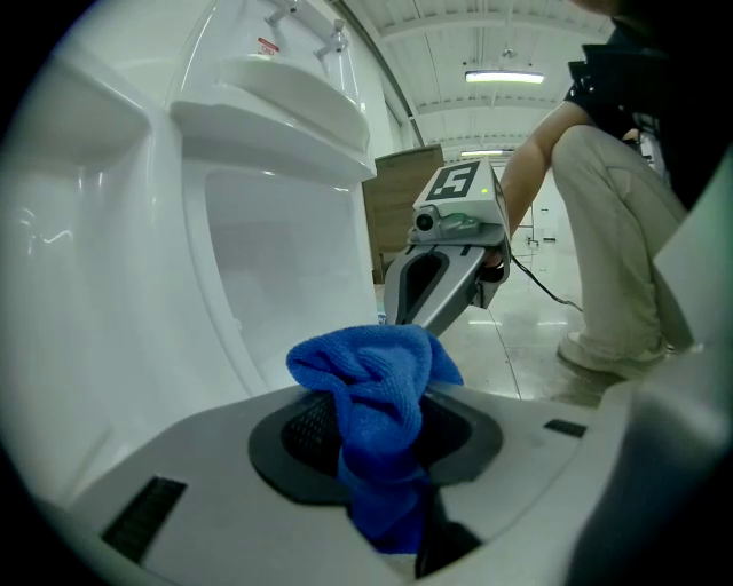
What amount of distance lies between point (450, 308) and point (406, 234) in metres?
0.88

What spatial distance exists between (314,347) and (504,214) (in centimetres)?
19.8

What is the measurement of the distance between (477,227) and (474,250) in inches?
0.88

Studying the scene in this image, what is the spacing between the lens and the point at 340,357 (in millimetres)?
82

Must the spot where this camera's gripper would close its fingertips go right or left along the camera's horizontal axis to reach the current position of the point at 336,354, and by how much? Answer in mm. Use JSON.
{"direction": "left", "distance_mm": 24}

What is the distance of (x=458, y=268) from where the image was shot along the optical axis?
13.6 centimetres

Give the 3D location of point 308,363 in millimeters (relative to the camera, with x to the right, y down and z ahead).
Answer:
(-32, 38, 86)

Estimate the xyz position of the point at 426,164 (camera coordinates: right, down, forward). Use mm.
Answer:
(294, -649, 737)

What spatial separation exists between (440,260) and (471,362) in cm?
31.8

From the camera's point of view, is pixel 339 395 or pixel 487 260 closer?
pixel 339 395

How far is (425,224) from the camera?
17.0cm

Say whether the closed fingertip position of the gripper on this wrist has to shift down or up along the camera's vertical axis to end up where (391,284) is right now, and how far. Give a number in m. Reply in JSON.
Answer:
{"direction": "up", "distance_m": 0.061}

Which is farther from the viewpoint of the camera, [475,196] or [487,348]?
[487,348]

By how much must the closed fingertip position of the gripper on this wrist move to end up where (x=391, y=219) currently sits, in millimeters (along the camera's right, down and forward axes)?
(119, -465, 821)

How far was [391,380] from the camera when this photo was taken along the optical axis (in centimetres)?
7.8

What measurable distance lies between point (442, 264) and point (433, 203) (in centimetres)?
6.9

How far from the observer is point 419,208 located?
0.562 ft

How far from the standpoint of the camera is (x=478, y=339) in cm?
41.8

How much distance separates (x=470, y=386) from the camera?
11.20 inches

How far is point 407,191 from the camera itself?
0.83 metres

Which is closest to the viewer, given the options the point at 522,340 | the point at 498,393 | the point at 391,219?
the point at 498,393

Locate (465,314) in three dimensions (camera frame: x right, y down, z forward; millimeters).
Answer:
(344, 80, 564)

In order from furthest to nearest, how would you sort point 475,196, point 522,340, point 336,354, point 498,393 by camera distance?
point 522,340
point 498,393
point 475,196
point 336,354

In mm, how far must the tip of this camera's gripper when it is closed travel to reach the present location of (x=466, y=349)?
379

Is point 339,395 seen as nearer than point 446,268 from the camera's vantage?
Yes

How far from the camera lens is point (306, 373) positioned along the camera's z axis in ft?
0.28

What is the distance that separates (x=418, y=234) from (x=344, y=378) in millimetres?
161
